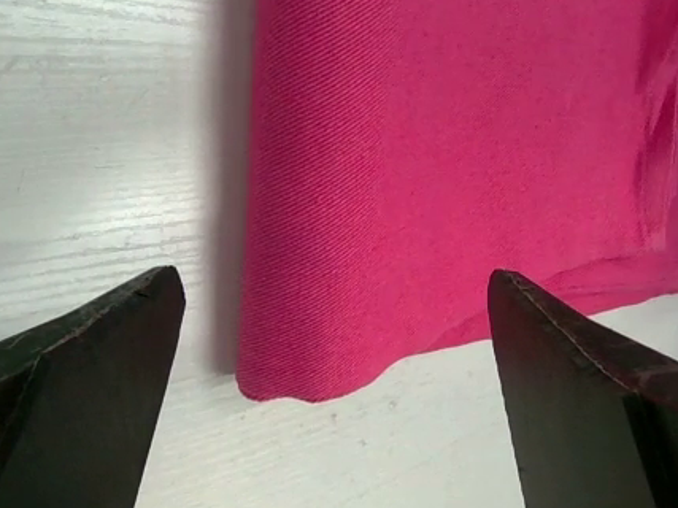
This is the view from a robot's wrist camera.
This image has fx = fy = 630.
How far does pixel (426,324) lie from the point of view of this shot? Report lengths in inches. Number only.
10.0

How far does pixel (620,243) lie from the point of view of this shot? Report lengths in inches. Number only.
14.1

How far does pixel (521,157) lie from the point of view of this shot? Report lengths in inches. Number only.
11.2

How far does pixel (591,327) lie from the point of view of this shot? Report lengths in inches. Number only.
4.1

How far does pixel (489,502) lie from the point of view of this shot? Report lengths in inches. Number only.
15.0

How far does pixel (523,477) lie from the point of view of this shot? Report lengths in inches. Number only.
4.8

